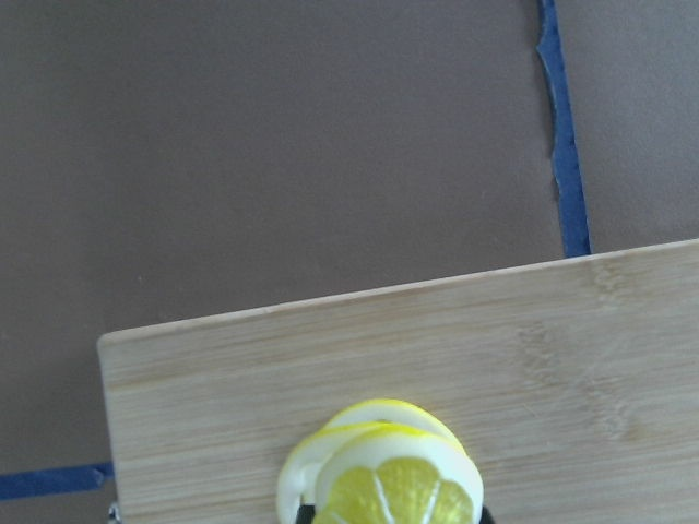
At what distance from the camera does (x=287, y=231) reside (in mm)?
201

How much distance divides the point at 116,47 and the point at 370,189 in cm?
11.9

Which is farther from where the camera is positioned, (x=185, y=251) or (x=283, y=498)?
(x=185, y=251)

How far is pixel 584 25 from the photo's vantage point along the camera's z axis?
19.7cm

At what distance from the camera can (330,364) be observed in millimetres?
183

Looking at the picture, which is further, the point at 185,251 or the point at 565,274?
the point at 185,251

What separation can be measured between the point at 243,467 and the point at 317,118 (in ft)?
0.445

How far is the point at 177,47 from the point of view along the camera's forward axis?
20.5 centimetres

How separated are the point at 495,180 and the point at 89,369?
17.8 centimetres

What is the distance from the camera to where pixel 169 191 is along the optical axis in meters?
0.204

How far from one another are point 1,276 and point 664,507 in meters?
0.267

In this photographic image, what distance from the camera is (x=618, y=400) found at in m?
0.178

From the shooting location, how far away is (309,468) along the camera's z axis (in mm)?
163

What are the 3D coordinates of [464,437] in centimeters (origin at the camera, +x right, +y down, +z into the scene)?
(4.0, 6.3, 18.0)

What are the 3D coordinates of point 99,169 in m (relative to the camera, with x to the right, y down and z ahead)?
(-0.102, -0.037, 0.205)

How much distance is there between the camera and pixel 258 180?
7.95 inches

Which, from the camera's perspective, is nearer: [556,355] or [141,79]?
[556,355]

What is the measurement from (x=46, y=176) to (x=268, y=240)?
0.313ft

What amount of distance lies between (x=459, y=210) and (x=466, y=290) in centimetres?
3.5

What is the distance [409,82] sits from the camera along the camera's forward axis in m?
0.200

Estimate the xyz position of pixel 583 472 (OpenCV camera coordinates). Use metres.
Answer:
(0.082, 0.075, 0.178)
